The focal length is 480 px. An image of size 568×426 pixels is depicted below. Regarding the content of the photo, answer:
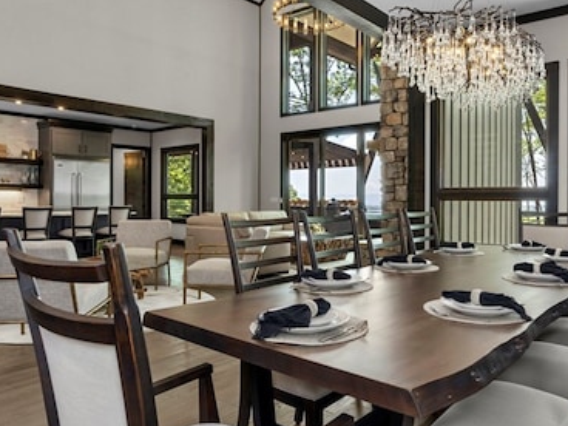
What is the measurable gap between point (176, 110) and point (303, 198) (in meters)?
2.59

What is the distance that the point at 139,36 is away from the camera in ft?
24.5

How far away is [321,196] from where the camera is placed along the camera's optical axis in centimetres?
834

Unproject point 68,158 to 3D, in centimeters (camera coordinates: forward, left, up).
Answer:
(916, 383, 100)

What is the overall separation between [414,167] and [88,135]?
266 inches

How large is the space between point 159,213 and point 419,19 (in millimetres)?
8716

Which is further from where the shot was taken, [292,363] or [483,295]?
[483,295]

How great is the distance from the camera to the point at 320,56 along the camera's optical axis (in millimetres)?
8329

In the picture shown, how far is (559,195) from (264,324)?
3918 mm

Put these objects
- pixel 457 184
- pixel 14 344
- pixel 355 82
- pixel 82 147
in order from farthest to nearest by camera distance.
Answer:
pixel 82 147
pixel 355 82
pixel 457 184
pixel 14 344

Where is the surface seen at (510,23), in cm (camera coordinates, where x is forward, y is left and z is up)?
(288, -144, 120)

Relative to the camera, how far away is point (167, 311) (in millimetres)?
1593

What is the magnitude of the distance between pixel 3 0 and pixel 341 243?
5.16m

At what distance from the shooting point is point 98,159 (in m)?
9.64

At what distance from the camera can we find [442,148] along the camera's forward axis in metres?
5.08

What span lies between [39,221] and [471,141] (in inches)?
227

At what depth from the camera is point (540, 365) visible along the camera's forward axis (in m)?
1.68

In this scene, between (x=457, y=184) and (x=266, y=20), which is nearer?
(x=457, y=184)

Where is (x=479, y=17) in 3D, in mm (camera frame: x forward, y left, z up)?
(2868, -1227, 1226)

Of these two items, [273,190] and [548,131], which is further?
[273,190]

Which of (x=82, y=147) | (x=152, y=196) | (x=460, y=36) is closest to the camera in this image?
(x=460, y=36)

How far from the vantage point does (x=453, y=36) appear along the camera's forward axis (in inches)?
114

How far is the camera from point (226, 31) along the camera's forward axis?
8642 mm
